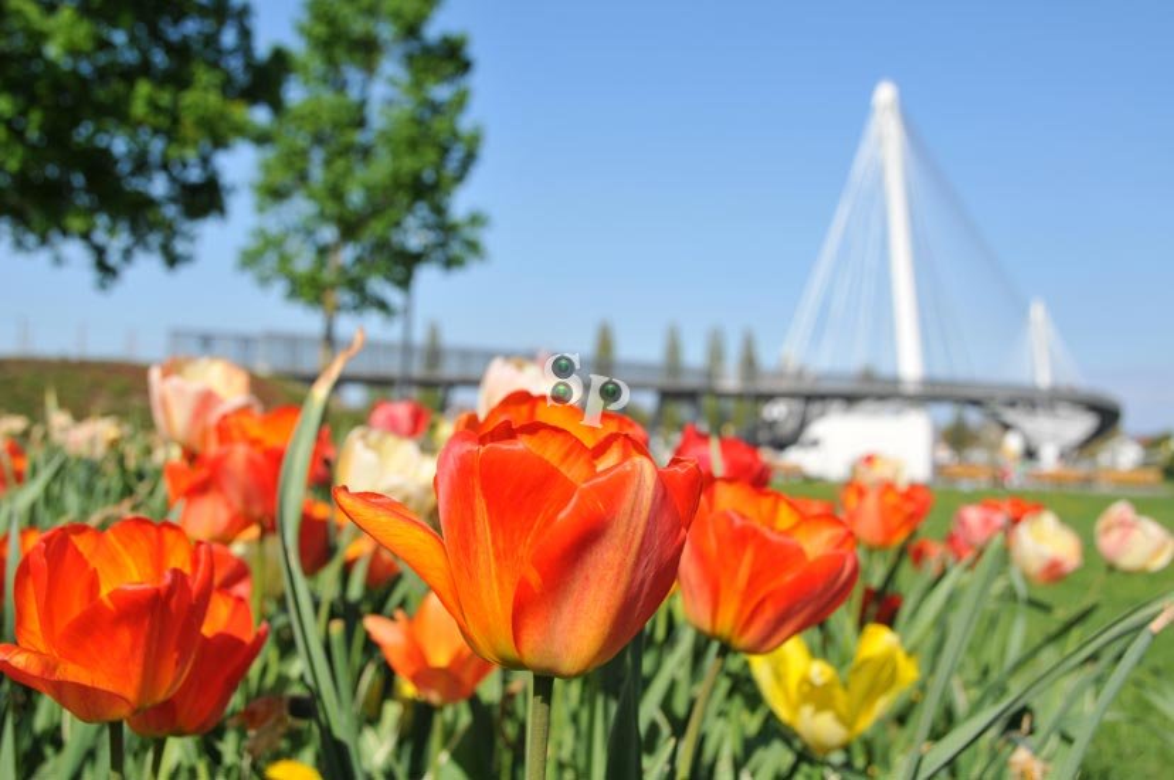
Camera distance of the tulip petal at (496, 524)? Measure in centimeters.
~44.7cm
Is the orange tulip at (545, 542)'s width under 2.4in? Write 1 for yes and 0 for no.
0
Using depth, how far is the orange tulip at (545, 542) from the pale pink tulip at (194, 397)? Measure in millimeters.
~388mm
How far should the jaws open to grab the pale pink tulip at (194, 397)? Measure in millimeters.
~50mm
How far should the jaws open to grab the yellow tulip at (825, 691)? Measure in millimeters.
~61mm
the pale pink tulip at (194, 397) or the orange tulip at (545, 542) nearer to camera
the orange tulip
